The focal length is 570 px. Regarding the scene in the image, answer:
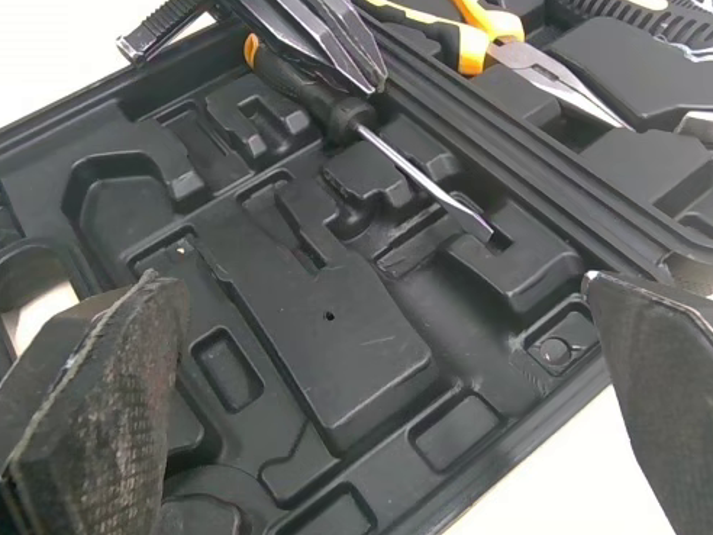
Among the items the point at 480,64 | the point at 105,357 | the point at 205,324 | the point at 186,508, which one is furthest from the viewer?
the point at 480,64

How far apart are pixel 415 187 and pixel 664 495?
0.14 m

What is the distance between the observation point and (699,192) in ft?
0.66

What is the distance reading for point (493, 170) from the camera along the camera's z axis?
20.1cm

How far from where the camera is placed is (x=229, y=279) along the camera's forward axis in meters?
0.19

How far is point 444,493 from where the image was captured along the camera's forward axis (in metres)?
0.15

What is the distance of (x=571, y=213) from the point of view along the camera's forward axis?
0.18 meters

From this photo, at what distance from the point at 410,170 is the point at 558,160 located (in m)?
0.05

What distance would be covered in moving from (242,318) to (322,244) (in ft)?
0.12

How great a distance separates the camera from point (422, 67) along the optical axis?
231 millimetres

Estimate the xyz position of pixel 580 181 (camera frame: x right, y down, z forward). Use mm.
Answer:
(75, -29, 192)

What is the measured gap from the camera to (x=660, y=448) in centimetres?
7.9

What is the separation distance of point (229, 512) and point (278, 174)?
12.5cm

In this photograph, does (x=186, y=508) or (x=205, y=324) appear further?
(x=205, y=324)

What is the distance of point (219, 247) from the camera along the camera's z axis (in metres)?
0.20

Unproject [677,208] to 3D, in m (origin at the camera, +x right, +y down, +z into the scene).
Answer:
(0.111, -0.021, 0.197)

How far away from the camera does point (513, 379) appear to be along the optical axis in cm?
17.3

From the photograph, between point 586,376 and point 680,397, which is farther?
point 586,376

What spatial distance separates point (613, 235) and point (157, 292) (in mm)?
146

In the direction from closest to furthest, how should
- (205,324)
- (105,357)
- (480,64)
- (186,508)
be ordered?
1. (105,357)
2. (186,508)
3. (205,324)
4. (480,64)

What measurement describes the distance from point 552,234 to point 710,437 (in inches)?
5.00

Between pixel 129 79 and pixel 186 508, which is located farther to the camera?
pixel 129 79

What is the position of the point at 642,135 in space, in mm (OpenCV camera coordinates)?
(104, -48, 206)
